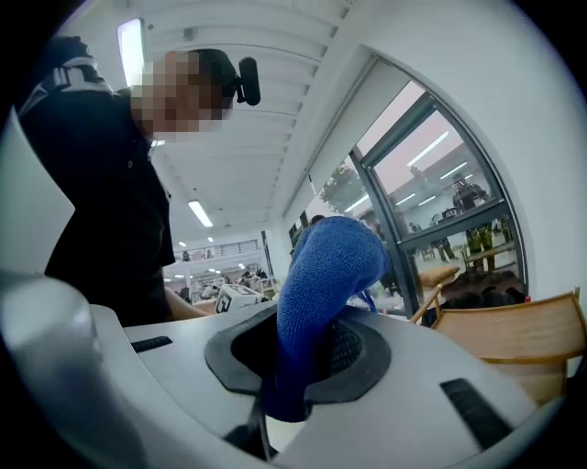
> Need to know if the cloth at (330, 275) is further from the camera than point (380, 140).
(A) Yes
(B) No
B
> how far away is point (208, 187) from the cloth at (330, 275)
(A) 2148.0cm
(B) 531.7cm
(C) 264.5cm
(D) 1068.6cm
C
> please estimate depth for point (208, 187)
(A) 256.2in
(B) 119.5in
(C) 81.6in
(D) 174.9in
C
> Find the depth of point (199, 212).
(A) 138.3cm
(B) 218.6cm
B
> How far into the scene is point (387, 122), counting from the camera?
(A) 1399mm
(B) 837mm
B
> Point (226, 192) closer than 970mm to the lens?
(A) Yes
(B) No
B
